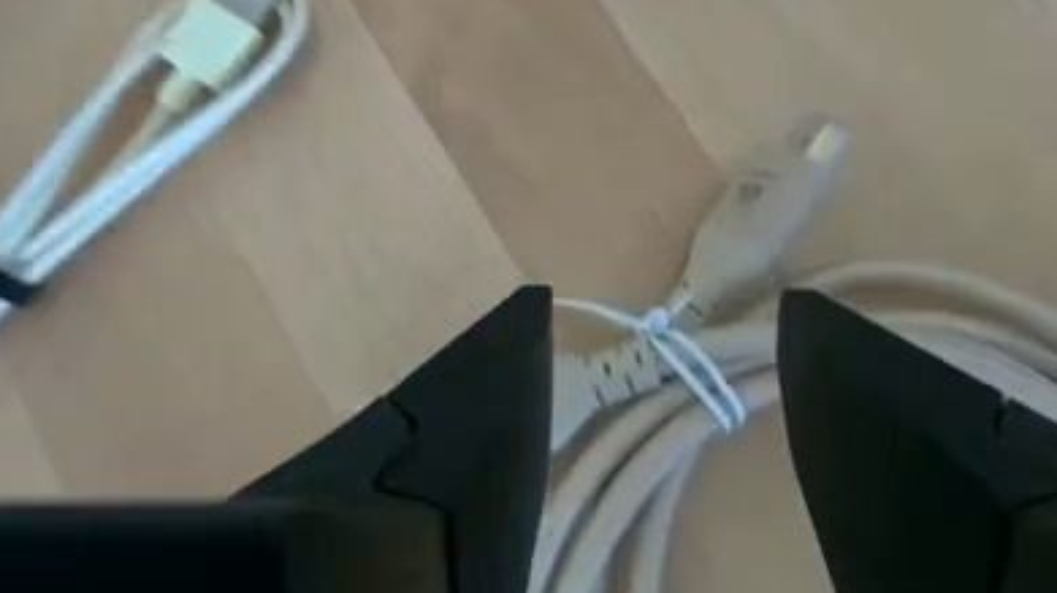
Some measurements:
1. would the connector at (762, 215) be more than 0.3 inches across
Yes
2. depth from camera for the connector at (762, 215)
~18.8 centimetres
